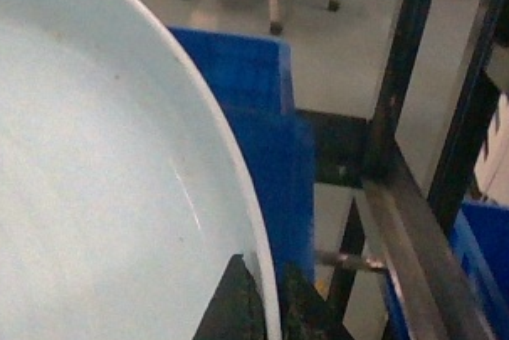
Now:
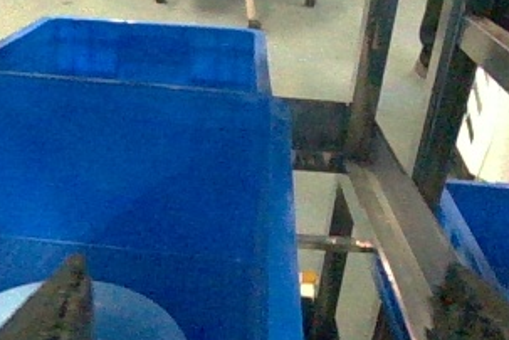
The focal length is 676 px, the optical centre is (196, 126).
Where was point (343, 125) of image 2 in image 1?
[362, 141]
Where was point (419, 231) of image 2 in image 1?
[431, 255]
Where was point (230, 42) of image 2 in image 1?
[255, 53]
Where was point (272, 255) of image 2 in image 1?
hidden
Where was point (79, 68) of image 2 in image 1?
hidden
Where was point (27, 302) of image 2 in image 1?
on the gripper
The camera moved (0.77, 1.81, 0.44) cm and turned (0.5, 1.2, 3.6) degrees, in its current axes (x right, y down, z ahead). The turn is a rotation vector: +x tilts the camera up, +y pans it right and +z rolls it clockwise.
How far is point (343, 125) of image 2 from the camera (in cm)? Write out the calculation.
Match in image 1: (362, 141)
Lens distortion: small
With the camera's turn undone = (362, 141) rotated by (-0.5, -1.2, -3.6) degrees = (348, 137)
Parallax in y = 137 - 125 = 12 px
Pixels from centre = 137 - 126 = 11 px
Depth = (focal length * move down - pixels from centre * move ahead) / parallax = (676 * 1.81 - 11 * 0.44) / 12 = (1223.56 - 4.84) / 12 = 1218.72 / 12 = 101.6 cm
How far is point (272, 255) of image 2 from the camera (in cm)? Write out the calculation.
Match in image 1: hidden, so can't triangulate
Estimated depth ~ 35.0 cm
